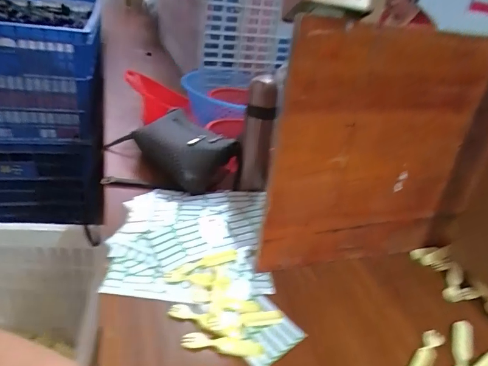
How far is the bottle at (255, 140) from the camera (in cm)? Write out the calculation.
Edges: (267, 74), (249, 191)
Actual size: about 23.7 cm
Apparent size = sqrt((267 - 249)^2 + (191 - 74)^2) = 118 px
Focal length: about 380 px
Depth = focal length * actual size / apparent size = 380 * 23.7 / 118 = 76.3 cm
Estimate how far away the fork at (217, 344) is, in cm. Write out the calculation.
Edges: (181, 339), (262, 351)
Actual size: about 10.8 cm
Apparent size = sqrt((262 - 181)^2 + (351 - 339)^2) = 82 px
Depth = focal length * actual size / apparent size = 380 * 10.8 / 82 = 50.0 cm
